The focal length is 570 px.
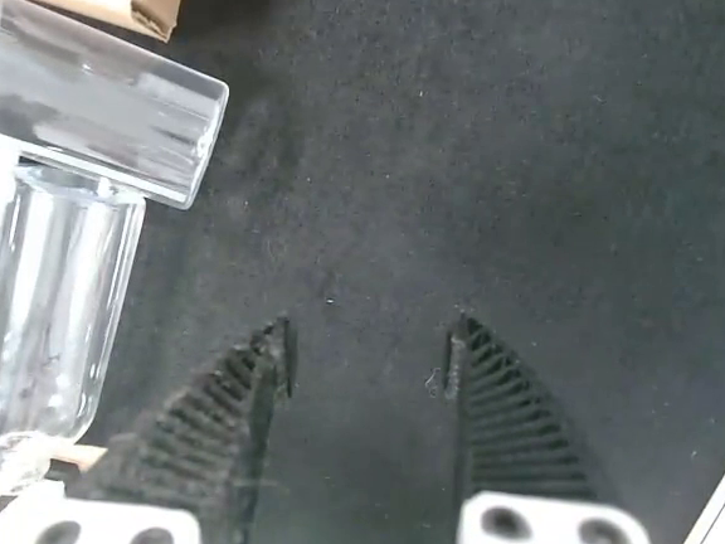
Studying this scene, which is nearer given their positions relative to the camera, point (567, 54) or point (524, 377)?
point (524, 377)

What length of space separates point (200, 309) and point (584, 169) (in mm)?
152

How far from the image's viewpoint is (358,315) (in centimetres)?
21.8

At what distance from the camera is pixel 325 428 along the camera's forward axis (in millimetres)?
229

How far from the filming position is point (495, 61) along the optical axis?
0.199m

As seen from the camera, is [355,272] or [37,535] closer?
[37,535]

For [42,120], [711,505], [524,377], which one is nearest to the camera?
[524,377]

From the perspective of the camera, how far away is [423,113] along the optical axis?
0.201m

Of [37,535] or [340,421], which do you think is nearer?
[37,535]

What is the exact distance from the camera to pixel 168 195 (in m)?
0.190

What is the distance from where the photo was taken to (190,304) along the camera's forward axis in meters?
0.210

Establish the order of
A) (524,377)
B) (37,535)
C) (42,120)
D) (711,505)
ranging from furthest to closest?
(711,505), (42,120), (524,377), (37,535)

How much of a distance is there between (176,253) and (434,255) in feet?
0.312

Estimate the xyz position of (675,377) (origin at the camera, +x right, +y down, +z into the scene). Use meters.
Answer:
(0.131, 0.044, 0.241)

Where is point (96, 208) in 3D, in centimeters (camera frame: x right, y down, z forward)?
(-8.7, -2.1, 18.5)

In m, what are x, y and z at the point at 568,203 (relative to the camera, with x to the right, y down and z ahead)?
(0.078, -0.026, 0.215)

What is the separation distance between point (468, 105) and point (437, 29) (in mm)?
28

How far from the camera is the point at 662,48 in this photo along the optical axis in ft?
0.667

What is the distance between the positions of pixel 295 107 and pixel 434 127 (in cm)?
5.0

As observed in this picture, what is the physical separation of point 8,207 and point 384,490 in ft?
0.583

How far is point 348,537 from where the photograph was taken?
0.807 ft

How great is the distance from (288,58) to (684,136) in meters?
0.148

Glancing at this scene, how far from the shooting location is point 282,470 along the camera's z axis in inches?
9.18
